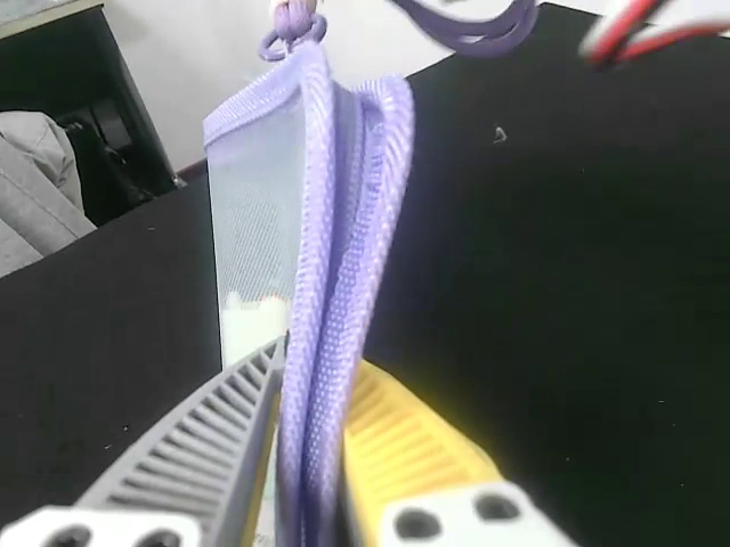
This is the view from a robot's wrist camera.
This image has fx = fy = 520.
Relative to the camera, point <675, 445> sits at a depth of 245 millimetres.
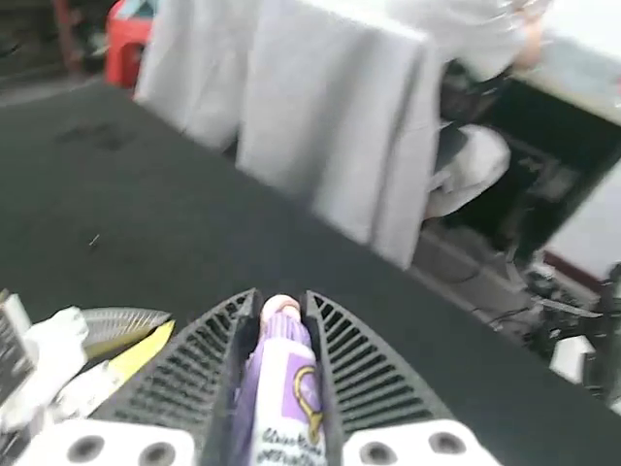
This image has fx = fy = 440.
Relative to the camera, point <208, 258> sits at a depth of 514 millimetres.
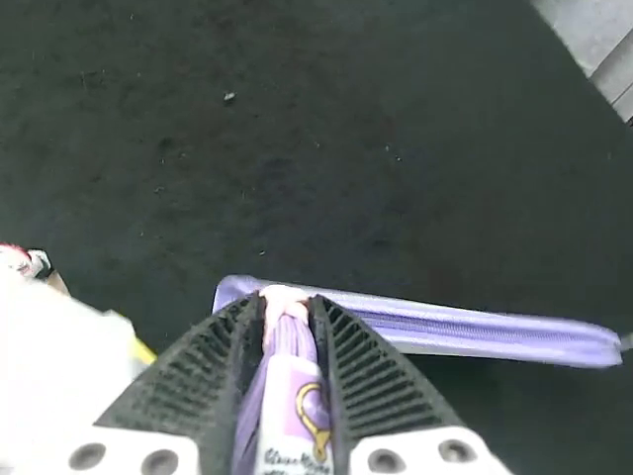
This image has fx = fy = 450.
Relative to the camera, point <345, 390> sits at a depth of 93 millimetres.
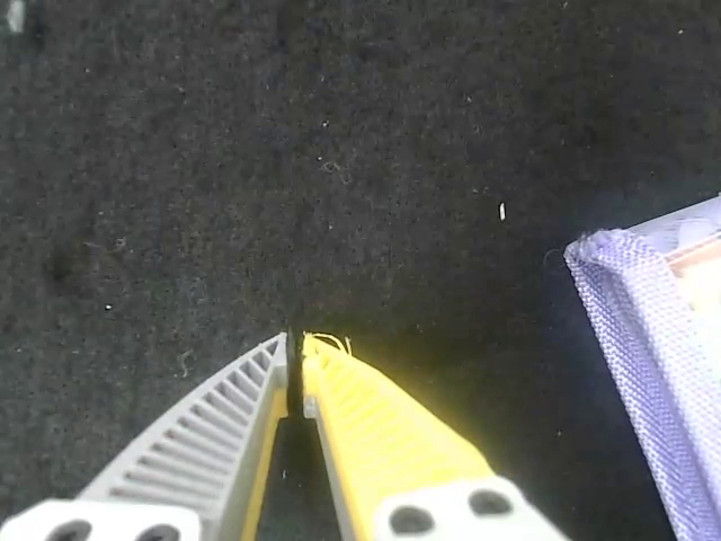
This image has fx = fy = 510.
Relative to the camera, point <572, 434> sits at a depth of 152 millimetres.
